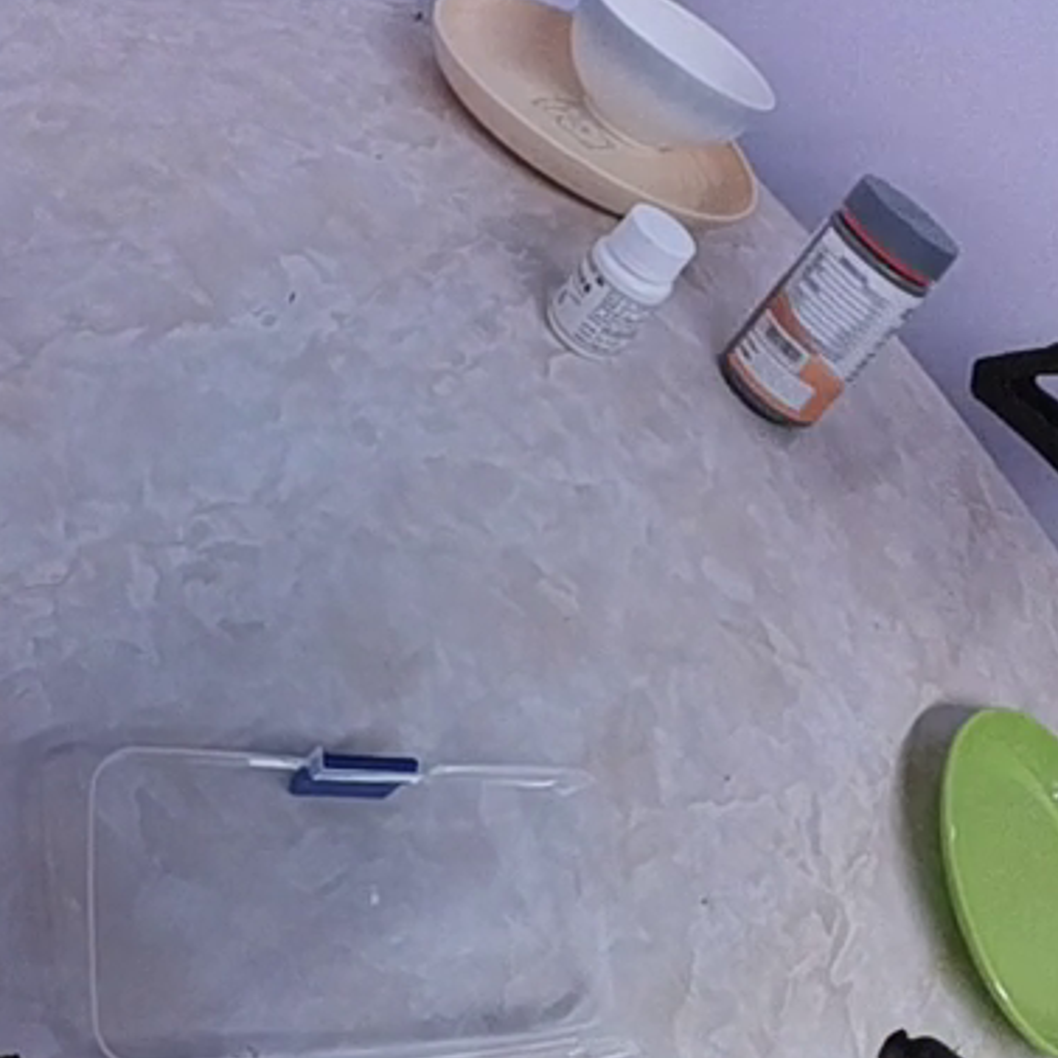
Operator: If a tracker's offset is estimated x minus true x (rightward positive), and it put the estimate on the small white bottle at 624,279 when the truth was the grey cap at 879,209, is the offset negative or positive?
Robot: negative
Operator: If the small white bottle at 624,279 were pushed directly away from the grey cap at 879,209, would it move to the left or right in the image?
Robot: left
